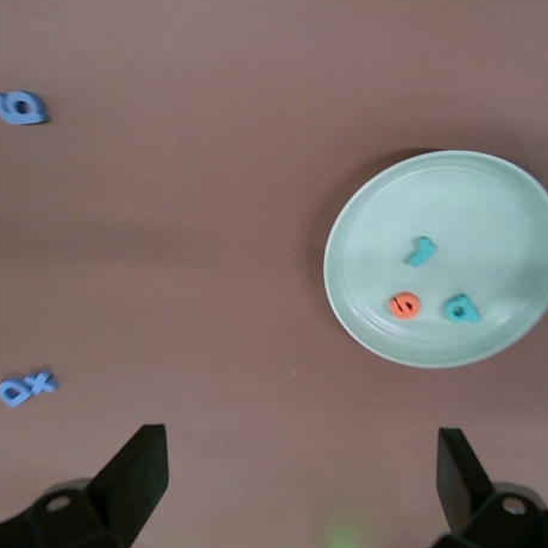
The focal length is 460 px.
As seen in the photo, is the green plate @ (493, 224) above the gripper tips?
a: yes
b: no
a
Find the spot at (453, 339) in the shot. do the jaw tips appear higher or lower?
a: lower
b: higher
a
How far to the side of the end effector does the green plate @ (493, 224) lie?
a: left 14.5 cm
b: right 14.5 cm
b
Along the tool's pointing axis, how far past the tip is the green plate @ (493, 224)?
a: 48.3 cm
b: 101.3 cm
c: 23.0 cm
c
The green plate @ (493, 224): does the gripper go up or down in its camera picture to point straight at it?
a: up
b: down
a
